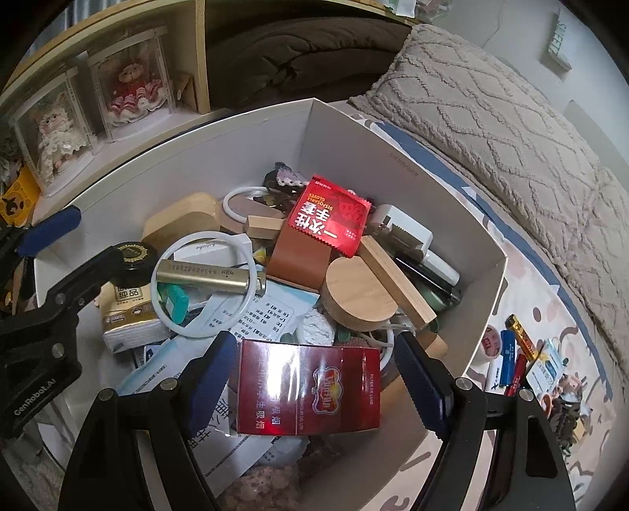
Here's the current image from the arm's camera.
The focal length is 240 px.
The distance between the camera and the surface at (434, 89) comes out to 39.6 centimetres.
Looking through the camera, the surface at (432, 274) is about 21.4 centimetres away.
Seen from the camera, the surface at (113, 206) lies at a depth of 14.2 centimetres.
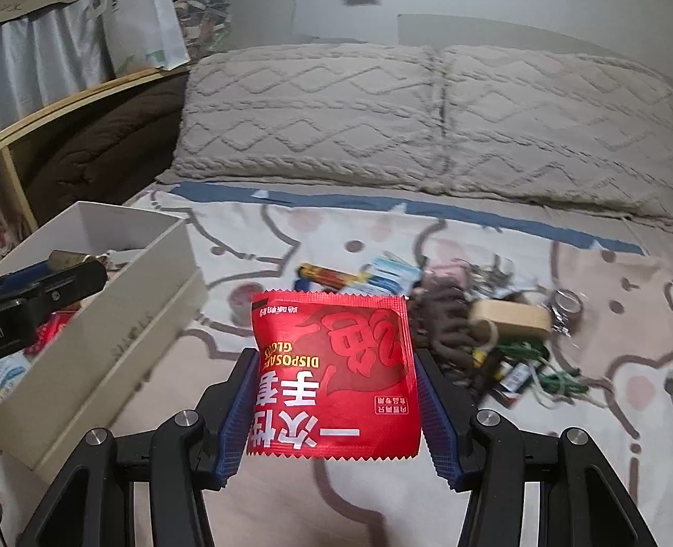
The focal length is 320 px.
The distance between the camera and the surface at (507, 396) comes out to 22.9 centimetres.
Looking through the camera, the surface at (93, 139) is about 51.0 centimetres away.
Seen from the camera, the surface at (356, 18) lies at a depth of 87.8 centimetres.
